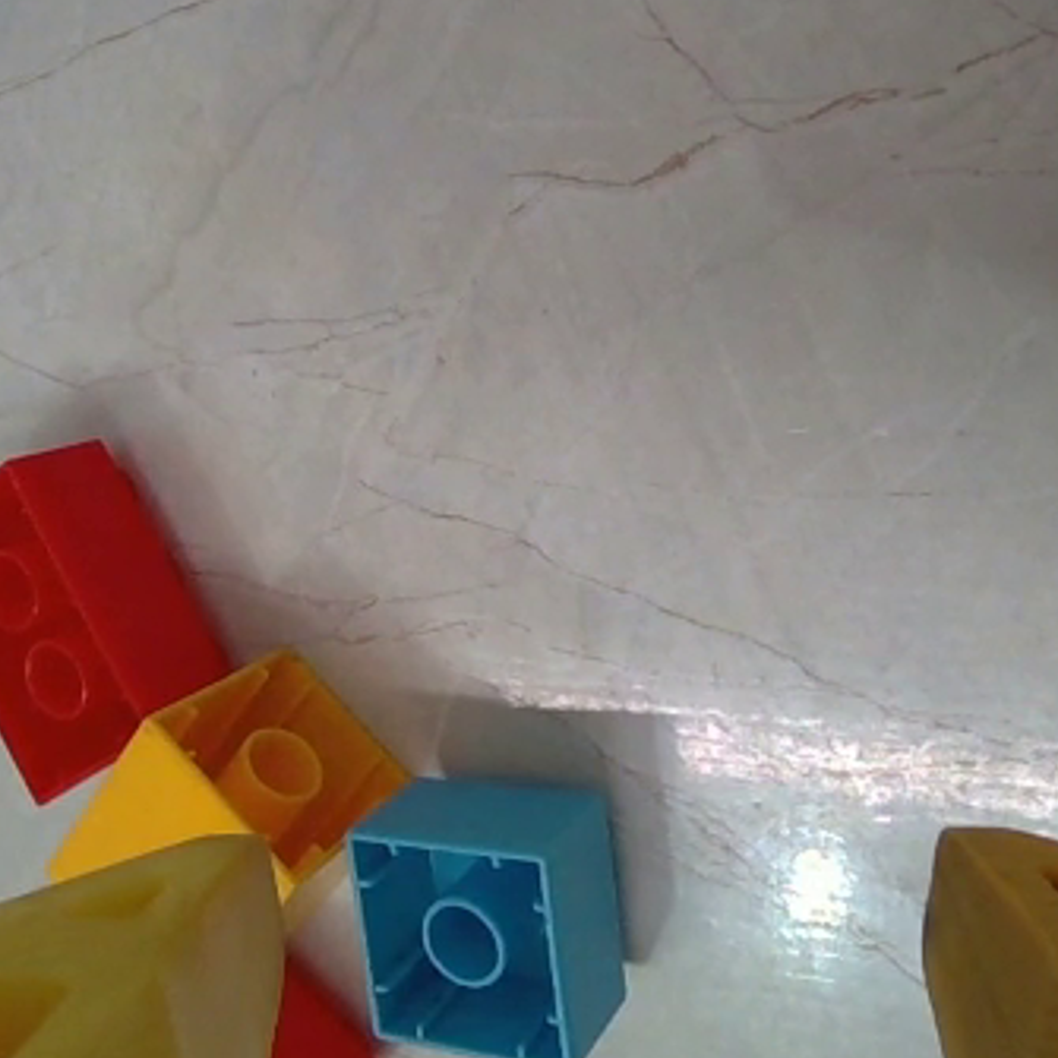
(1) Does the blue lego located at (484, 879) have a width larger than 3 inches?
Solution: no
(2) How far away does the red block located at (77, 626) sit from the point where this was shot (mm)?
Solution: I'd estimate 192 millimeters.
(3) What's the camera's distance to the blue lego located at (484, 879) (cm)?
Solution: About 17.1 centimeters.
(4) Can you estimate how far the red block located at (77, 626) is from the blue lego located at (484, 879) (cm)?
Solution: I'd say 7.5 centimeters.
